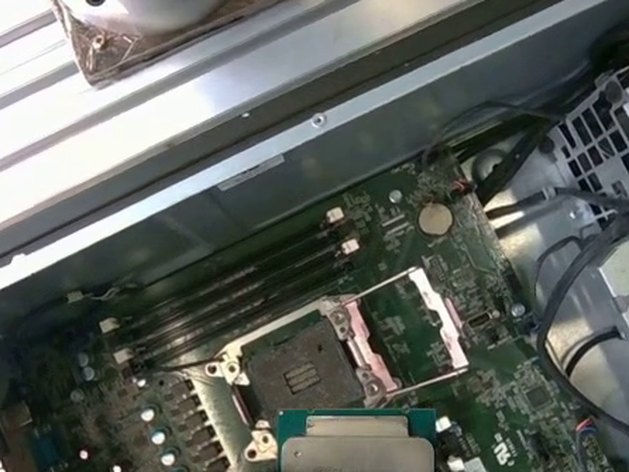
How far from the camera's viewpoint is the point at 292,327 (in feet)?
1.10

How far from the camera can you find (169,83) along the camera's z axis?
15.28 inches

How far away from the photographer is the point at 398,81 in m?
0.20

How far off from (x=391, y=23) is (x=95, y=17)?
19.2 centimetres

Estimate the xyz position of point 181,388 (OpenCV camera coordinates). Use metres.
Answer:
(-0.079, 0.090, 0.327)

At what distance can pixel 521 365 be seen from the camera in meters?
0.33

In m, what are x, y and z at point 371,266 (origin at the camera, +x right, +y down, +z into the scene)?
(0.035, 0.019, 0.340)

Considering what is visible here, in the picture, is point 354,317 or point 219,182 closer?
point 219,182

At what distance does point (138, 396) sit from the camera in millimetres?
333

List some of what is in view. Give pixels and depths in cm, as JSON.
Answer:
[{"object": "cpu cover", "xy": [365, 345], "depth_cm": 32.3}]

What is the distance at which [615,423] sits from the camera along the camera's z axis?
307 millimetres

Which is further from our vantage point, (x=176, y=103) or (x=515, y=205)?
(x=176, y=103)

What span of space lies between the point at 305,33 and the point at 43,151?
195 mm

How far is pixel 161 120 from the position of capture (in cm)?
38.4

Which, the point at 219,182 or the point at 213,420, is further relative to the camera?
the point at 213,420

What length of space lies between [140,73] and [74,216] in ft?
0.73

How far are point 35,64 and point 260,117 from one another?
0.28 meters

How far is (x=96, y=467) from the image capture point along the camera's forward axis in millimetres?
327
